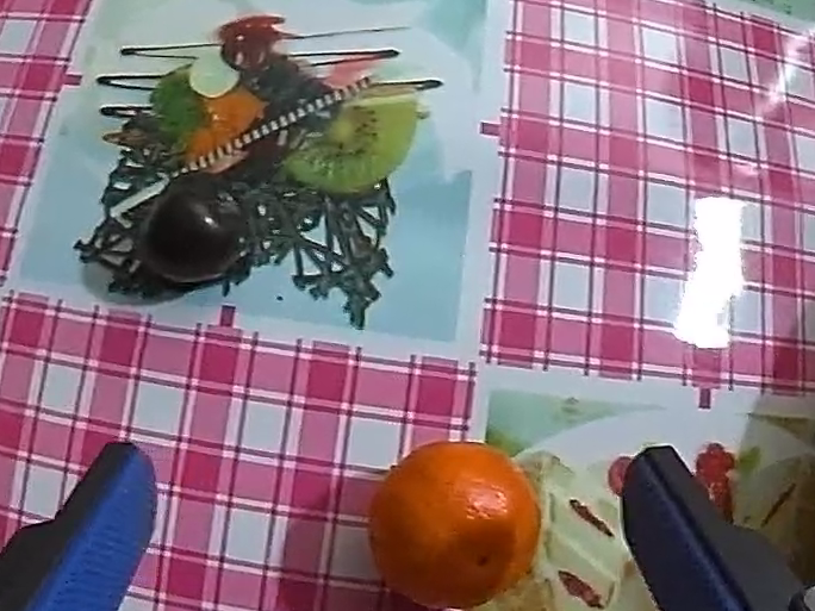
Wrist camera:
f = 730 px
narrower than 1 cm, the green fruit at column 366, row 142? no
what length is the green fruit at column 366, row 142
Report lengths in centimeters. 4 cm
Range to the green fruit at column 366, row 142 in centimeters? 19 cm
